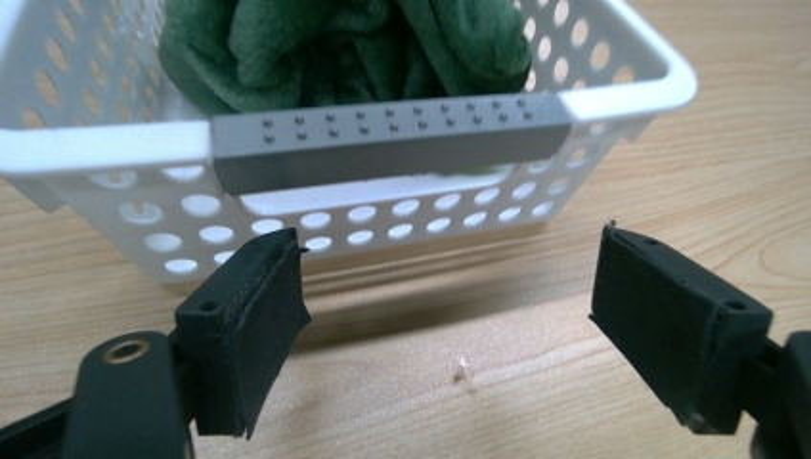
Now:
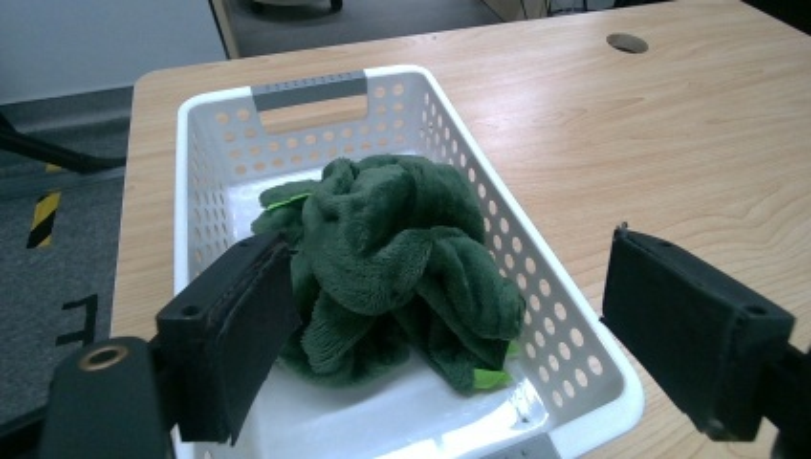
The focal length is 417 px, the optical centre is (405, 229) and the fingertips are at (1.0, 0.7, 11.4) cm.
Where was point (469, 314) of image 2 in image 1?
[458, 30]
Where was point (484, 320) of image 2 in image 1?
[477, 39]
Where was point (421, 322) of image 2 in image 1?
[397, 66]
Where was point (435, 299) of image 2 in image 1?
[414, 4]
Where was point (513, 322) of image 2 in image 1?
[516, 41]
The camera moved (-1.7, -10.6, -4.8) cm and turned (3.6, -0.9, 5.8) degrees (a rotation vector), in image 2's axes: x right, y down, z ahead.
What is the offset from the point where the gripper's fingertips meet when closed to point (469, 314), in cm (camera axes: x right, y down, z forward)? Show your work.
Match in image 1: (458, 30)
Lens distortion: small
Without the rotation = (458, 30) rotated by (-3.6, 0.9, -5.8) degrees = (445, 56)
Disparity in y = 56 − 314 = -258 px
Pixels from centre = 56 − 229 = -173 px
Depth = (focal length × move down − pixels from centre × move ahead) ÷ disparity = (417 × (-10.6) − (-173) × (-4.8)) ÷ (-258) = (-4420.2 − 830.4) ÷ (-258) = -5250.6 ÷ (-258) = 20.4 cm
Right of the camera = (x − centre x) × depth ÷ focal length = (469 − 405) × 20.4 ÷ 417 = 3.1 cm
Down from the camera = (y − centre y) × depth ÷ focal length = (314 − 229) × 20.4 ÷ 417 = 4.2 cm
From the fingertips = (right, down, depth) − fingertips = (3.1, 4.2, 20.4) − (1.0, 0.7, 11.4) = (2.1, 3.5, 9.0) cm
Between the fingers? no
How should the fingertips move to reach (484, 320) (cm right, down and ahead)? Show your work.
Match in image 1: (477, 39)
Lens distortion: small
Without the rotation = (477, 39) rotated by (-3.6, 0.9, -5.8) degrees = (464, 63)
Disparity in y = 63 − 320 = -257 px
Pixels from centre = 63 − 229 = -166 px
Depth = (focal length × move down − pixels from centre × move ahead) ÷ disparity = (417 × (-10.6) − (-166) × (-4.8)) ÷ (-257) = (-4420.2 − 796.8) ÷ (-257) = -5217 ÷ (-257) = 20.3 cm
Right of the camera = (x − centre x) × depth ÷ focal length = (484 − 405) × 20.3 ÷ 417 = 3.8 cm
Down from the camera = (y − centre y) × depth ÷ focal length = (320 − 229) × 20.3 ÷ 417 = 4.4 cm
From the fingertips = (right, down, depth) − fingertips = (3.8, 4.4, 20.3) − (1.0, 0.7, 11.4) = (2.8, 3.7, 8.9) cm
Between the fingers? no
